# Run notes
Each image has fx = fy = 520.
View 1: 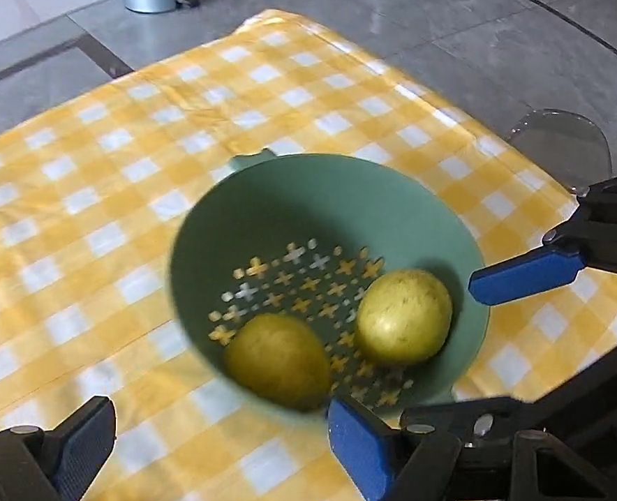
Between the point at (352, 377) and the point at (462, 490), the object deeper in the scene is the point at (352, 377).
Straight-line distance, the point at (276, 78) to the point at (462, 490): 53.3 centimetres.
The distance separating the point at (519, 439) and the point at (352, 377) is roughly 26.3 centimetres.
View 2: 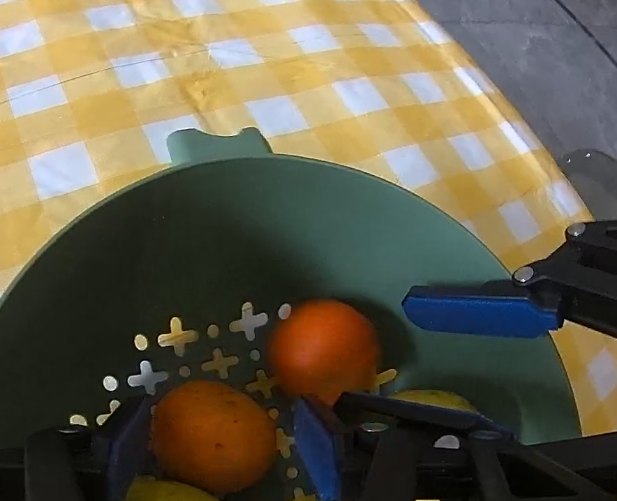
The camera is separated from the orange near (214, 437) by 16.2 centimetres.
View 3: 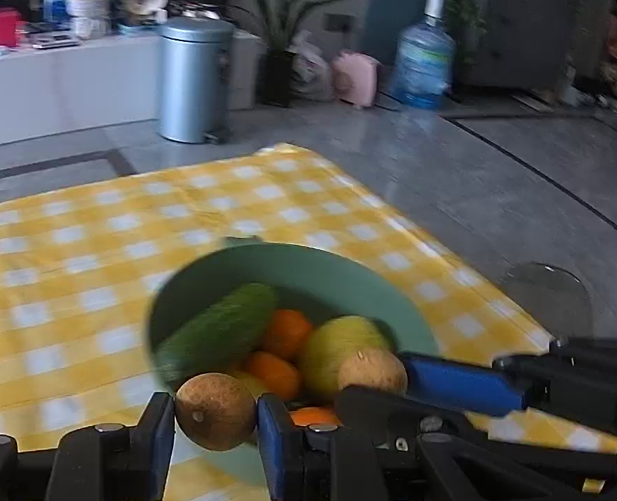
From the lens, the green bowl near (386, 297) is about 40.0 centimetres away.
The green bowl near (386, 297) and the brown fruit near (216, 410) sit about 26.8 centimetres from each other.
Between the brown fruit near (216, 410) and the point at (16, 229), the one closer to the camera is the brown fruit near (216, 410).
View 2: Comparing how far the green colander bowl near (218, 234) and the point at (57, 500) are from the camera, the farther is the green colander bowl near (218, 234).
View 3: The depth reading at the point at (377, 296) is 40.4 centimetres.
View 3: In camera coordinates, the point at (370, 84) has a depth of 225.4 centimetres.
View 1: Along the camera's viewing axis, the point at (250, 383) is 29.1 centimetres out.
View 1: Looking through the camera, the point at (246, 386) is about 29.3 centimetres away.
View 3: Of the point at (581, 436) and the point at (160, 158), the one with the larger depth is the point at (160, 158).
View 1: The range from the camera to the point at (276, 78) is 56.6 centimetres.
